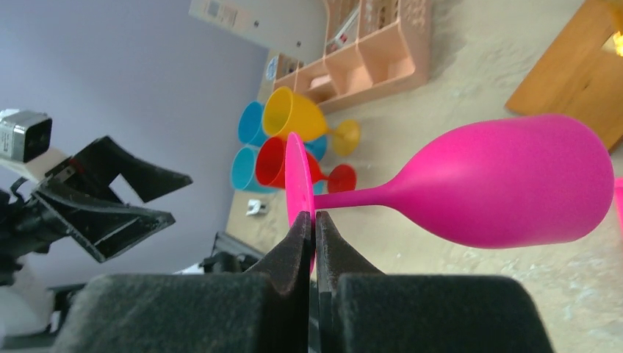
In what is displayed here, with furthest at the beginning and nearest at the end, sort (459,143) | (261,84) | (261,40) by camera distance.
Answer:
(261,84), (261,40), (459,143)

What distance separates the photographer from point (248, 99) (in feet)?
3.123

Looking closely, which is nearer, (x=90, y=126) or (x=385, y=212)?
(x=385, y=212)

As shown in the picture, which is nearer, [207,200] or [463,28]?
[463,28]

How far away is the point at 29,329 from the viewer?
500mm

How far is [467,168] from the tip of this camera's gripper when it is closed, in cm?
8.1

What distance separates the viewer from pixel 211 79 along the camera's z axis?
877mm

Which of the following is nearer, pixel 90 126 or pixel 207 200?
pixel 90 126

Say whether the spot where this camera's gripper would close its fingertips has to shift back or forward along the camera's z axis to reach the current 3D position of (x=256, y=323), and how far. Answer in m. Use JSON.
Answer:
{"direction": "back", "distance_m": 0.118}

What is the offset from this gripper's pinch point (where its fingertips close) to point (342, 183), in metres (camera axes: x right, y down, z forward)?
(0.050, -0.012, 0.458)

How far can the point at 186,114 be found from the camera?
0.846 meters

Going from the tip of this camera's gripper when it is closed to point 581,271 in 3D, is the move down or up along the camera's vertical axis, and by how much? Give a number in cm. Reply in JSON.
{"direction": "down", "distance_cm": 7.8}

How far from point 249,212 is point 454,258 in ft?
1.673

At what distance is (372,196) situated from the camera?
0.570ft

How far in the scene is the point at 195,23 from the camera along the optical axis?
32.95 inches

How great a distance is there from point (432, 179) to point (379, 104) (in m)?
0.442

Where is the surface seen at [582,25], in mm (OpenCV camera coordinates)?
(297, -175, 354)

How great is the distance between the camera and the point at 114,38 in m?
0.730

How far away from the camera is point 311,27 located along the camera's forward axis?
617 mm

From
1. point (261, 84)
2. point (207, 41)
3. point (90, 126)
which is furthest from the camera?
point (261, 84)

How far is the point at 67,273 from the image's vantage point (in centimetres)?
72.8

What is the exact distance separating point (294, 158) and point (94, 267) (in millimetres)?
817

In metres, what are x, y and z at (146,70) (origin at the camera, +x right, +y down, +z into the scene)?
(-0.419, -0.273, 0.776)

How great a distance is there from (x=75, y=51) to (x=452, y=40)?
2.512 feet

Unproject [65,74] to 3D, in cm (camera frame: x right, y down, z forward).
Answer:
(-54.3, -23.1, 68.0)

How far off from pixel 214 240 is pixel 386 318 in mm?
966

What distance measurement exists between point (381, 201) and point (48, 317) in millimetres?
624
